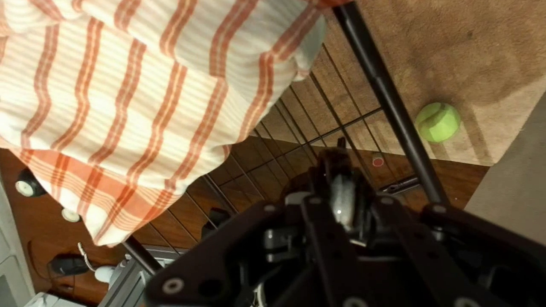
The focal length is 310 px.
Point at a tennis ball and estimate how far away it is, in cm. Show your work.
Location: (438, 123)
Edges: (429, 104), (446, 139)
Apparent size = sqrt((446 - 429)**2 + (139 - 104)**2) = 39 px
Real size ~ 6.2 cm
Depth = focal length * real size / apparent size = 310 * 6.2 / 39 = 49.3 cm
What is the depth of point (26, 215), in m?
0.82
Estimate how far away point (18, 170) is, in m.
0.74
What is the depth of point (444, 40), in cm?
46.7
